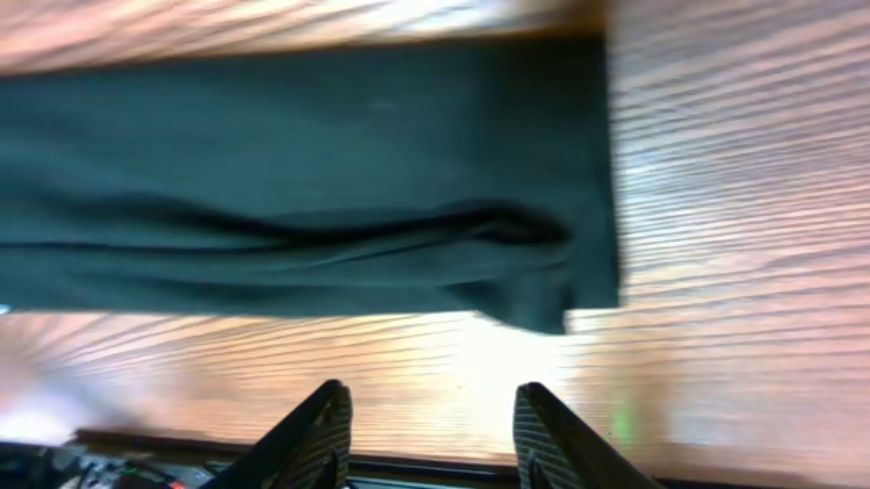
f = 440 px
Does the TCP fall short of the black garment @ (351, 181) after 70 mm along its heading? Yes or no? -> Yes
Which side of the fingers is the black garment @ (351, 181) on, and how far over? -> Left by 33 mm
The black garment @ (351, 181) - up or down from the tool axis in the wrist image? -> Up
